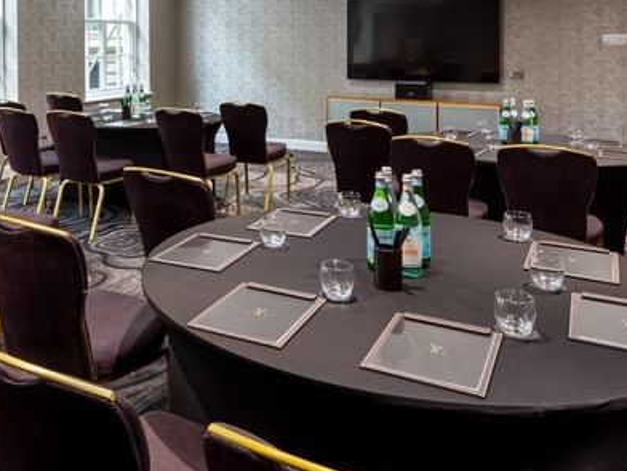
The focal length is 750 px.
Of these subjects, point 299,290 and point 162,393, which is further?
point 162,393

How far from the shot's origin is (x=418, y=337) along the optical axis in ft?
5.64

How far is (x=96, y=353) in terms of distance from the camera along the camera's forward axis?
89.0 inches

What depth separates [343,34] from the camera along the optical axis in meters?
10.7

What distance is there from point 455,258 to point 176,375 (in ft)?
2.95

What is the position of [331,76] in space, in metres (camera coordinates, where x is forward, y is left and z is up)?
(10.82, -0.23, 2.27)

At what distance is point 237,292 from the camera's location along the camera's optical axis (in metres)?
1.95

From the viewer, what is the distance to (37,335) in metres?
2.14

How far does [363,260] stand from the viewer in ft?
7.55

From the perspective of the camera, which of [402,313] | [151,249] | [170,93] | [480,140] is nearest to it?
[402,313]

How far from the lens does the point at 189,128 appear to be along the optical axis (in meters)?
5.59

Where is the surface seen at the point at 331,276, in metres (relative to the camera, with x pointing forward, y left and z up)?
(1.94, -0.04, -0.10)

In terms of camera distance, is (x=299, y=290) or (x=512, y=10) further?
(x=512, y=10)

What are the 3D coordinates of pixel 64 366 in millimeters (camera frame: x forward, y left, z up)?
(2142, 728, -383)

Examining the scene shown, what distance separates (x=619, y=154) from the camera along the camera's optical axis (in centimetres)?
466

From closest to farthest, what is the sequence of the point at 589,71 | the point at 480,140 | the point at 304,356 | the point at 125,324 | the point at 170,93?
the point at 304,356 → the point at 125,324 → the point at 480,140 → the point at 589,71 → the point at 170,93

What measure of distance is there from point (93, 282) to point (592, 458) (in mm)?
3509

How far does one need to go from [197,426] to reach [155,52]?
32.6 feet

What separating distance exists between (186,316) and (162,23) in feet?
33.4

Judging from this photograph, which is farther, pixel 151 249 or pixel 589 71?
pixel 589 71

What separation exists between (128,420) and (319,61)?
10122mm

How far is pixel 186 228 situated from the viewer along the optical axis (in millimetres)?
2808

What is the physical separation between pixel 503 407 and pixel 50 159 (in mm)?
5260
